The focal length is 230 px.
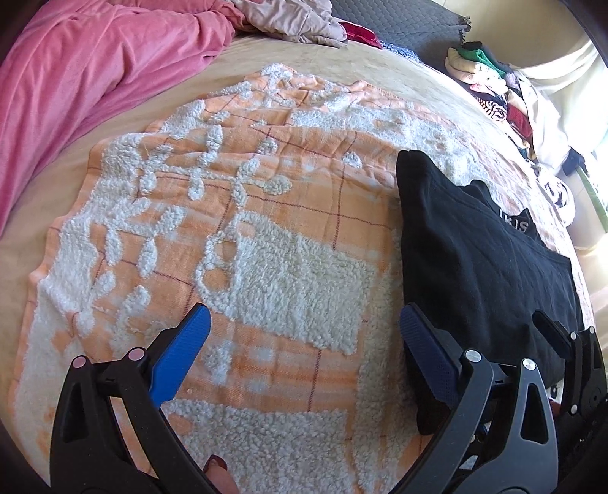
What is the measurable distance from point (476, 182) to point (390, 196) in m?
0.150

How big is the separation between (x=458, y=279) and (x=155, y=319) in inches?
7.78

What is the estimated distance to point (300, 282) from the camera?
5.53 inches

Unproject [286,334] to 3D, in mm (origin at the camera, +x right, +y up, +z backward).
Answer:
(-10, -52, -124)

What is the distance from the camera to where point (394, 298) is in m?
0.149

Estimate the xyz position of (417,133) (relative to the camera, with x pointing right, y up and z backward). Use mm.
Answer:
(174, 167, -301)

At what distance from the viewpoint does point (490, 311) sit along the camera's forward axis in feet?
0.426

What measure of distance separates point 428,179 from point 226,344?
0.187 m

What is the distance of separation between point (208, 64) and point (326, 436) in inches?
23.44

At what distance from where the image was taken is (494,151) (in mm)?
426

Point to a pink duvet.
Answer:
(95, 68)

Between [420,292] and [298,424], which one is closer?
[298,424]

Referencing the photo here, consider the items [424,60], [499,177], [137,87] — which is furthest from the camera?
[424,60]

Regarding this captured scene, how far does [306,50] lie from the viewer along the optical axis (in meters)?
0.548

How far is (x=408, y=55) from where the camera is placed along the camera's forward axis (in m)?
1.110

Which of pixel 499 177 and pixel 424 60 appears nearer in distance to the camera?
pixel 499 177

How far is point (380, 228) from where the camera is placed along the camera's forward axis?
0.178 m

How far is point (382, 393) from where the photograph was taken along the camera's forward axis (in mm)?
114

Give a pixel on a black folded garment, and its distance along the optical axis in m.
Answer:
(475,266), 0.146 m
